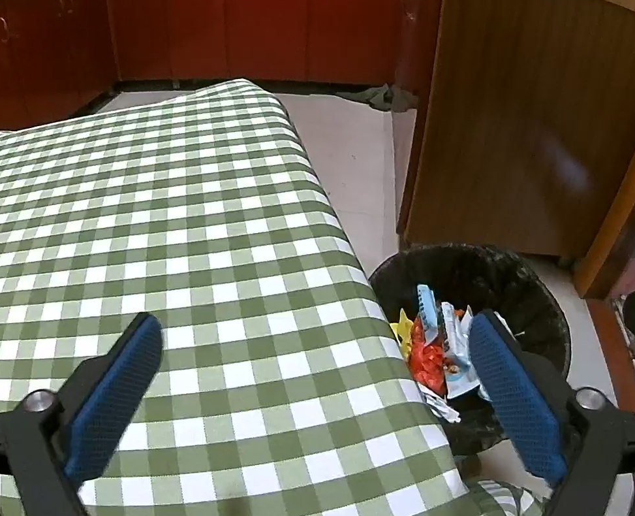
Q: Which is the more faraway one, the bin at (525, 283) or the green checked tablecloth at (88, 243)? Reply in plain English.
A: The farther one is the bin.
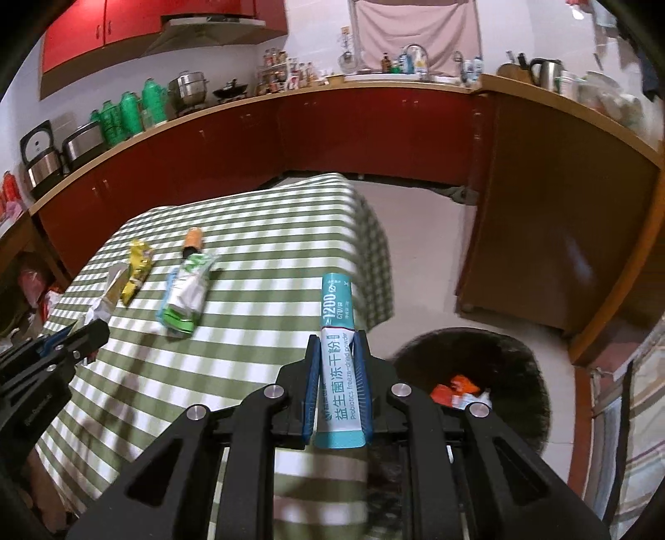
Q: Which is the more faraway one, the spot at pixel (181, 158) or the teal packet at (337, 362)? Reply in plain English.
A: The farther one is the spot at pixel (181, 158).
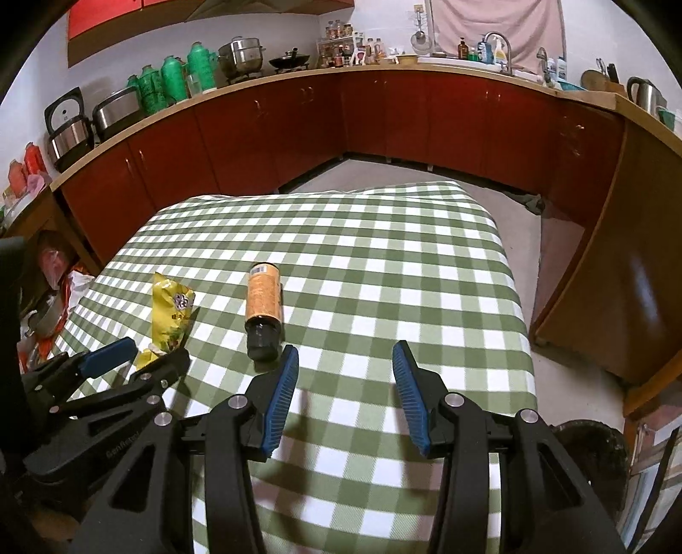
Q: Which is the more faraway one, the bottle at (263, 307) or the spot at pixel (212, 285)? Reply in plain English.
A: The farther one is the spot at pixel (212, 285).
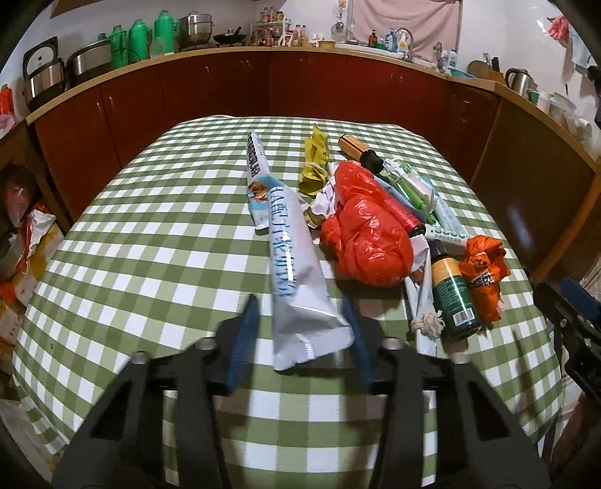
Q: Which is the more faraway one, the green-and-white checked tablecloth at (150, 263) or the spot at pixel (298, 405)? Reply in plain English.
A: The farther one is the green-and-white checked tablecloth at (150, 263).
